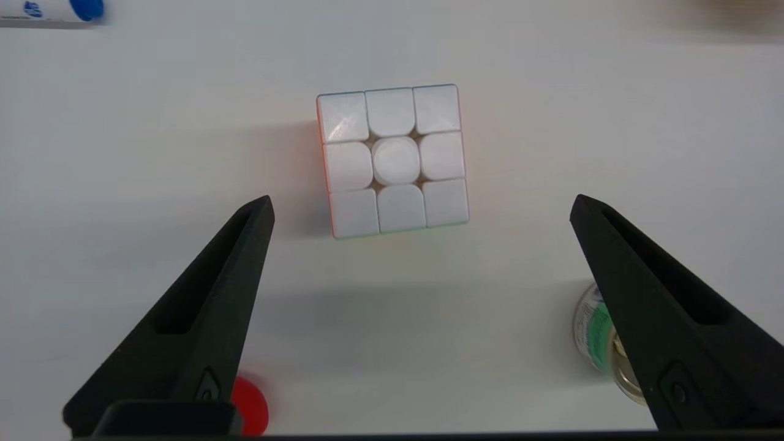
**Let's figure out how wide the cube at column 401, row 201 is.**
0.7in

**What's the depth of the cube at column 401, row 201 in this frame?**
6.2in

